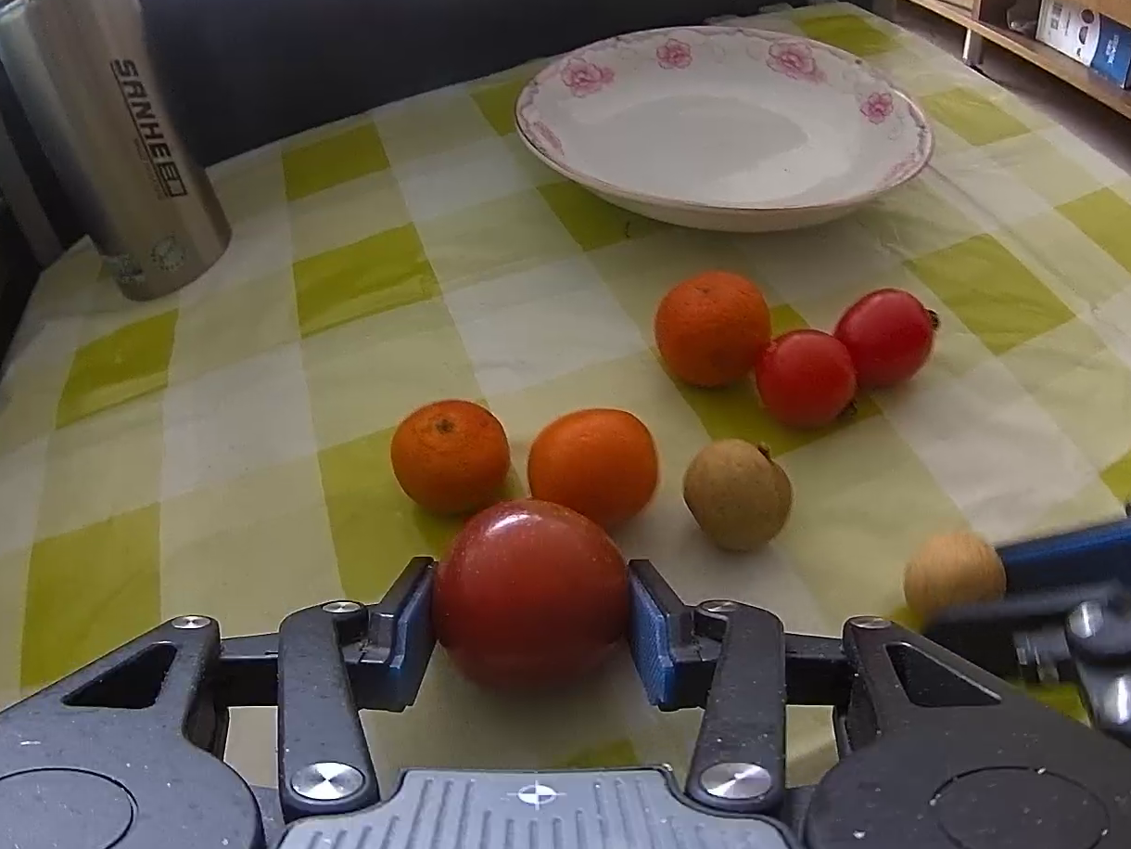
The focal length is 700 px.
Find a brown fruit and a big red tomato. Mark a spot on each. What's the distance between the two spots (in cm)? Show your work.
Brown fruit: pixel (735, 491), depth ≈ 16.1 cm
Big red tomato: pixel (529, 583), depth ≈ 12.5 cm
Difference across the image ≈ 5.0 cm
Depth difference = 16.1 - 12.5 = 3.6 cm
Straight-line distance = sqrt(difference across the image^2 + depth difference^2) = sqrt(5.0^2 + 3.6^2) = 6.2 cm
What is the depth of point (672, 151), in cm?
29.0
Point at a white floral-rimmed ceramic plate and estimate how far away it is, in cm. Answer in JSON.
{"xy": [741, 130], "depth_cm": 29.9}
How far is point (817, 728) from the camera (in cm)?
13.9
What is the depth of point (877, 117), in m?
0.274
